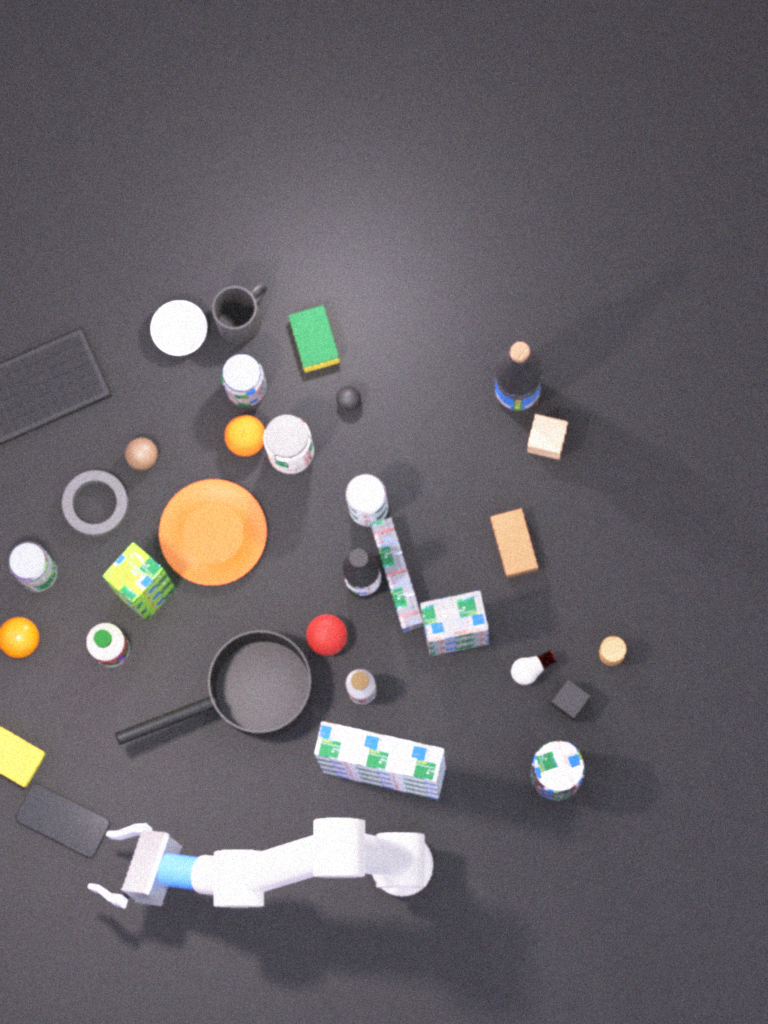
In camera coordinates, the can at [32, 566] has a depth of 4.75 meters.
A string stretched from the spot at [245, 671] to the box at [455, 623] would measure 0.39 meters.
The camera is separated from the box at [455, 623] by 4.66 meters.
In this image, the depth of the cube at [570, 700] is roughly 4.75 meters.
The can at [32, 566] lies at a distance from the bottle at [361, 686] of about 0.58 meters.
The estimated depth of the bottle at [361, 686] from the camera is 4.69 meters.
